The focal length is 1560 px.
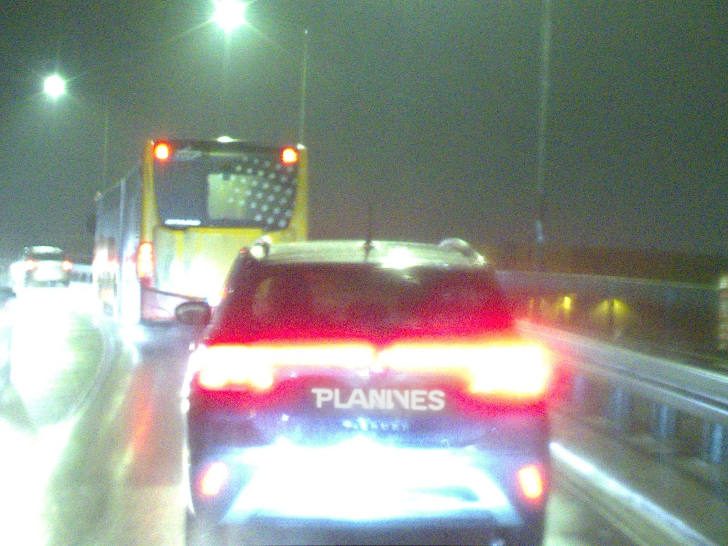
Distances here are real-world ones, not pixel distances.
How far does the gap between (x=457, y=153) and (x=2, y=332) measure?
10141 millimetres

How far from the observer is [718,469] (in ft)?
33.4

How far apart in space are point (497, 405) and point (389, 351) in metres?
0.50

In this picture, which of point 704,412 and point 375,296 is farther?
point 704,412

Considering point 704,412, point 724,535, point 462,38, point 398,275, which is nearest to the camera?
point 462,38

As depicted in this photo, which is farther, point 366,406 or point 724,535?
point 724,535

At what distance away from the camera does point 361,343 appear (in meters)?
6.37

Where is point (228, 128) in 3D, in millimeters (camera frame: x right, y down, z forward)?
(-1951, -2071, 22497)

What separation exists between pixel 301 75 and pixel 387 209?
2.12 feet

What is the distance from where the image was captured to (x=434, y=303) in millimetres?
6388

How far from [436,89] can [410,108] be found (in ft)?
0.44

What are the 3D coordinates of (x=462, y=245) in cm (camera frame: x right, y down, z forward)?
(43, -12, 676)

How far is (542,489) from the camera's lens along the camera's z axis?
6.41m

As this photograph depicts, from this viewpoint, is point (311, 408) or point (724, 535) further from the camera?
point (724, 535)

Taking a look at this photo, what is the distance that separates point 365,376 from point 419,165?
88cm

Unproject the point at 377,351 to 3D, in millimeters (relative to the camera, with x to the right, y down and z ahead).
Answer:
(55, 316, 6321)

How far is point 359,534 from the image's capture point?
20.6ft

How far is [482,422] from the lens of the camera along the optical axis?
637cm

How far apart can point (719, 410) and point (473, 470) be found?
3.73 meters

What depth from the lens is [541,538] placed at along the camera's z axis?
6391 millimetres

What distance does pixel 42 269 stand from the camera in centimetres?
5670

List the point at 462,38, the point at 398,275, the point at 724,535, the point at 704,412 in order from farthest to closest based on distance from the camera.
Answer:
1. the point at 704,412
2. the point at 724,535
3. the point at 398,275
4. the point at 462,38

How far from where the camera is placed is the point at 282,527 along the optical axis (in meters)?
6.20
